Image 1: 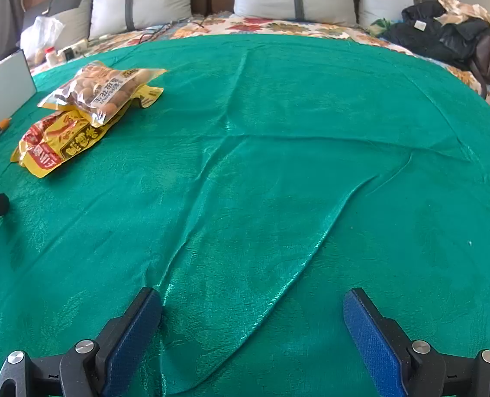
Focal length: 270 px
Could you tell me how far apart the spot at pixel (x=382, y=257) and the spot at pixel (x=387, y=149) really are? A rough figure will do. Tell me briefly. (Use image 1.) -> Roughly 104 millimetres in a straight line.
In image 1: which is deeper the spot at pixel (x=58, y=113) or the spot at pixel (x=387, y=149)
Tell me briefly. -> That would be the spot at pixel (x=58, y=113).
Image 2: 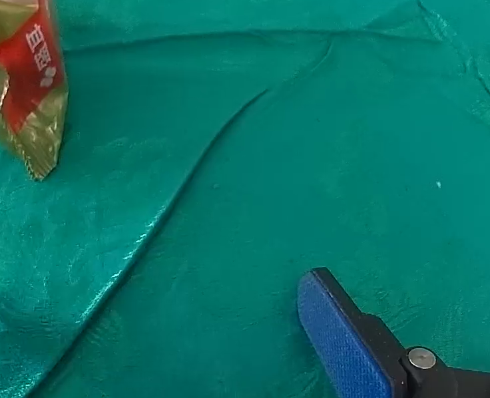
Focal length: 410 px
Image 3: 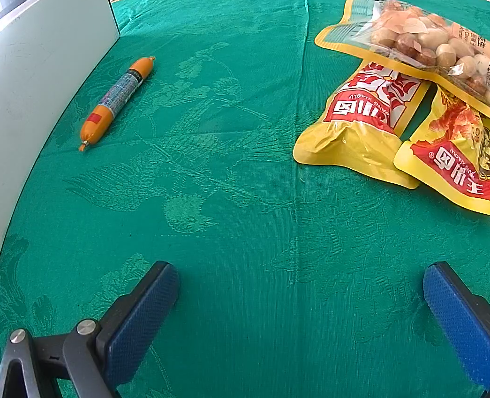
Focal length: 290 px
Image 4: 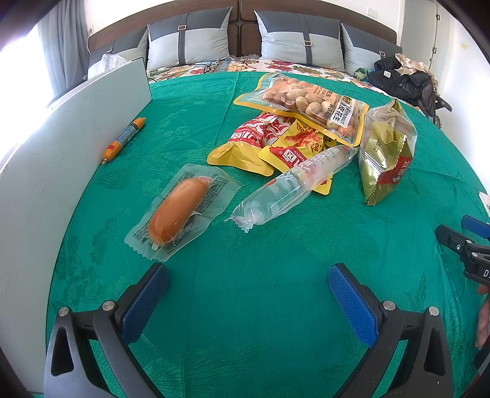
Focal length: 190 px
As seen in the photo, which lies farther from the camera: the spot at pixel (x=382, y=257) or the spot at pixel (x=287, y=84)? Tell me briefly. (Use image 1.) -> Looks like the spot at pixel (x=287, y=84).
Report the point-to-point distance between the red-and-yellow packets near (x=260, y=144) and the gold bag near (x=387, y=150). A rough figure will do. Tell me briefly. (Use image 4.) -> Roughly 110 millimetres in a straight line.
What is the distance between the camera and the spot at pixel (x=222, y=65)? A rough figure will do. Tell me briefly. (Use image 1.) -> Maybe 322 millimetres.
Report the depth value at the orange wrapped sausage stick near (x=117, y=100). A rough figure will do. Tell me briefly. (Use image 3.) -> Roughly 185 millimetres from the viewpoint.
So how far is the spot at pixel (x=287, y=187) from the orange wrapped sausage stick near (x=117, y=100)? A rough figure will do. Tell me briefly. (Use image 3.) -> It comes to 138 millimetres.
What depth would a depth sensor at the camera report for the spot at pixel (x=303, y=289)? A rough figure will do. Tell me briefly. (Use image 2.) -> Close to 117 millimetres.
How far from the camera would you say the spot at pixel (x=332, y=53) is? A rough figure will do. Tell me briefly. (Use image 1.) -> The depth is 364 millimetres.
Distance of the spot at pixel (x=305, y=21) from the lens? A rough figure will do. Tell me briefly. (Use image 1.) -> Its depth is about 960 millimetres.
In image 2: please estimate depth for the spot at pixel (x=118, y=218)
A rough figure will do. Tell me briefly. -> I'd estimate 130 millimetres.
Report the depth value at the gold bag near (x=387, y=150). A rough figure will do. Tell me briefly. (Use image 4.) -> The camera is 106 millimetres from the gold bag near (x=387, y=150).
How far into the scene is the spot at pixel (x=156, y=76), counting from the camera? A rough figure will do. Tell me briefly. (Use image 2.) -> Its depth is about 167 millimetres.
